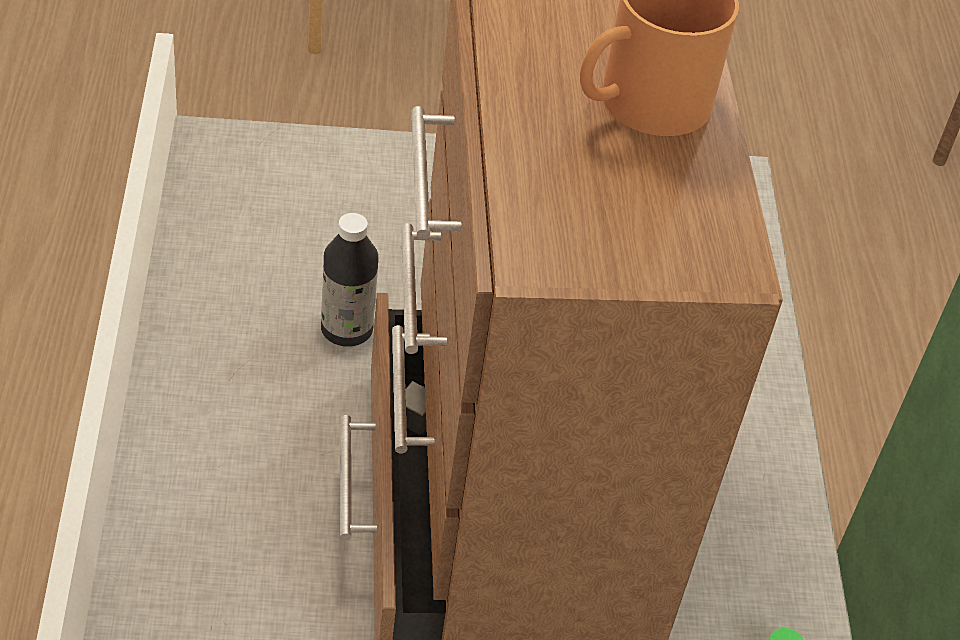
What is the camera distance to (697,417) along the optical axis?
130.6cm

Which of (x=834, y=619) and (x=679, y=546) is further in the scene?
(x=834, y=619)

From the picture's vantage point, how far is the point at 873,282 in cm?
329.8

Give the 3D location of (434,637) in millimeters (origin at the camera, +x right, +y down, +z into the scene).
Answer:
(-42, 291, 1557)

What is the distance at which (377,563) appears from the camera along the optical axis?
1.616 meters

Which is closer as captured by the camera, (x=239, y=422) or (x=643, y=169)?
(x=643, y=169)

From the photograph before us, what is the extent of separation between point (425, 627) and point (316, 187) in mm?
695

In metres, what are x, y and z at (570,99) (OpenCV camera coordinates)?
(0.072, -0.175, 1.344)

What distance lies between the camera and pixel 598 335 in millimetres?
1229

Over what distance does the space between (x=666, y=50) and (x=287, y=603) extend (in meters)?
0.704

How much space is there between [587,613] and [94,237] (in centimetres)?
190.5

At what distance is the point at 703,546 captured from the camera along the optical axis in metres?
1.758

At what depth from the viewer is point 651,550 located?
1.439 meters

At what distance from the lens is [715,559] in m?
1.749

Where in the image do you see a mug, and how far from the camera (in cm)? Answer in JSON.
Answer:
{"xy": [662, 63], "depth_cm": 127.4}

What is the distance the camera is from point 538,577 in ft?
4.791

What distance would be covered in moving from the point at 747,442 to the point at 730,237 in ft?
2.103

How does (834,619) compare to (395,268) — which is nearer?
(834,619)
